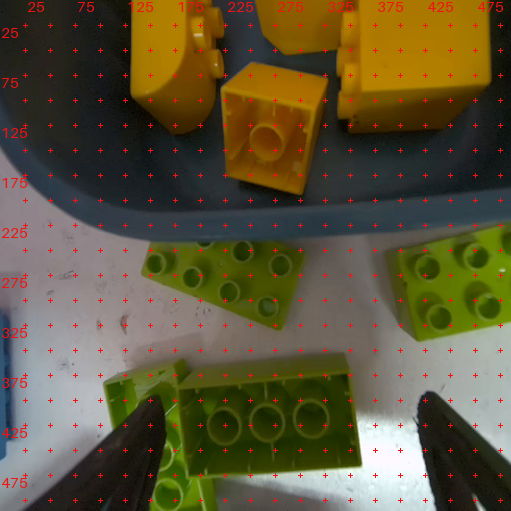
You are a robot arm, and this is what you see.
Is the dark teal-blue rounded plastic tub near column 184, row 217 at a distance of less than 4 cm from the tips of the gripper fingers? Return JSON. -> {"estimate": false}
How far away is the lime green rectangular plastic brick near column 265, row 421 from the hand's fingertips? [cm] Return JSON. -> {"estimate_cm": 1.5}
